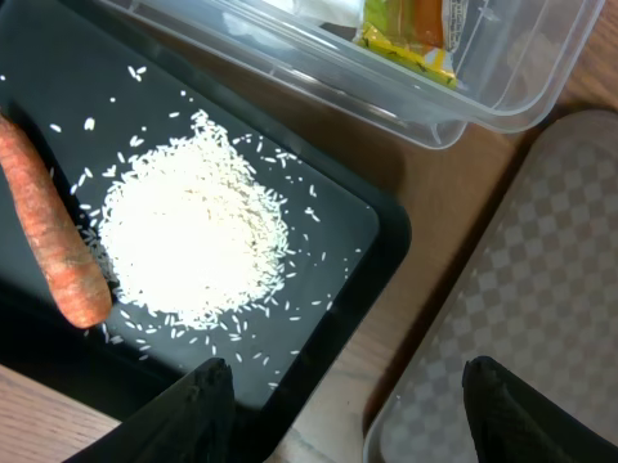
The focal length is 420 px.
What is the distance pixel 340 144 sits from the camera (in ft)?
0.856

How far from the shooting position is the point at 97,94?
25.2cm

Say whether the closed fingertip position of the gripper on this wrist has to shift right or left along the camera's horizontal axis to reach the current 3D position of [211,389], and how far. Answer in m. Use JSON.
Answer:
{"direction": "left", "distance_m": 0.026}

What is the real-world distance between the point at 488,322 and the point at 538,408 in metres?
0.233

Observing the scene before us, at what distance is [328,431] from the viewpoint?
0.962ft

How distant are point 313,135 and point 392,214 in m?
0.069

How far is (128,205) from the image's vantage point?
261mm

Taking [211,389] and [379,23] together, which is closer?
[211,389]

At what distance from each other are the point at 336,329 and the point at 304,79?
154 millimetres

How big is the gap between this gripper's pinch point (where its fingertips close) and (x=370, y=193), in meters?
0.169

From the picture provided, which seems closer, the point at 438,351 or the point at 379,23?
the point at 379,23

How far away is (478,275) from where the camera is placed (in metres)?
0.273

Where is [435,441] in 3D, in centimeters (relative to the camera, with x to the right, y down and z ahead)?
(9.1, 15.1, 29.2)

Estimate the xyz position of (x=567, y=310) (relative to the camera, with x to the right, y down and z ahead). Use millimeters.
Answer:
(182, 56, 279)

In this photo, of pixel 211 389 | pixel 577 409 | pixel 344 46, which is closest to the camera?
pixel 211 389

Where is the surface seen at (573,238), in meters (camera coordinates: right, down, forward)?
(0.182, 0.005, 0.271)

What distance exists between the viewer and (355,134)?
260 mm

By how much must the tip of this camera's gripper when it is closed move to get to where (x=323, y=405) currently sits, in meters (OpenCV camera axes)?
(0.003, 0.087, 0.195)

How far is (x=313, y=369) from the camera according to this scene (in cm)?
26.1

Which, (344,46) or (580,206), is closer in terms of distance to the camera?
(344,46)

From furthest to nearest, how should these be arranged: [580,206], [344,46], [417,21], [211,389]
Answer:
[580,206], [417,21], [344,46], [211,389]

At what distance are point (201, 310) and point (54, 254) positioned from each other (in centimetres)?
8.6

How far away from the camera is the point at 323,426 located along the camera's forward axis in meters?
0.292

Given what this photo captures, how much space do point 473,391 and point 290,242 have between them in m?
0.186

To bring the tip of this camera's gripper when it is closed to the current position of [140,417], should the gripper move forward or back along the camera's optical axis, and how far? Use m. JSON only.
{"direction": "back", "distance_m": 0.027}

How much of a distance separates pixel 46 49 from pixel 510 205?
29.5cm

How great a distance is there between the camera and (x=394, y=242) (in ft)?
0.814
